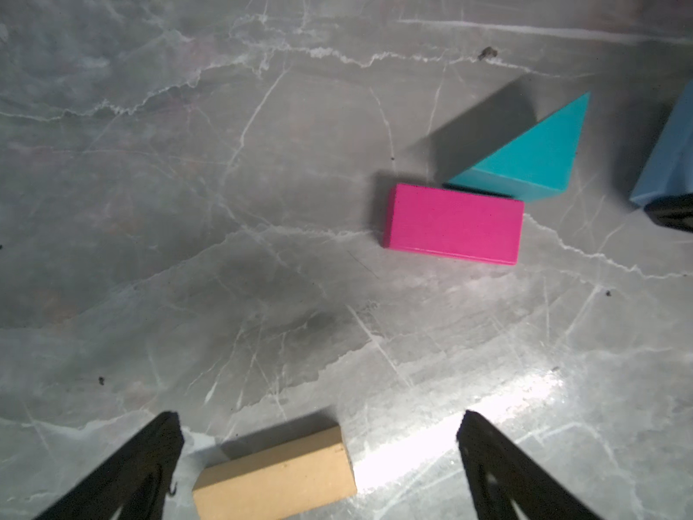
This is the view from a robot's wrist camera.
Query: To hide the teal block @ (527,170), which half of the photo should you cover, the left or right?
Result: right
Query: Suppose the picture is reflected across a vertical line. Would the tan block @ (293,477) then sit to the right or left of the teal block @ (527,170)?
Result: right
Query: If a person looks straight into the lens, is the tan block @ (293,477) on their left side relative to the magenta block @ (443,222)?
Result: no
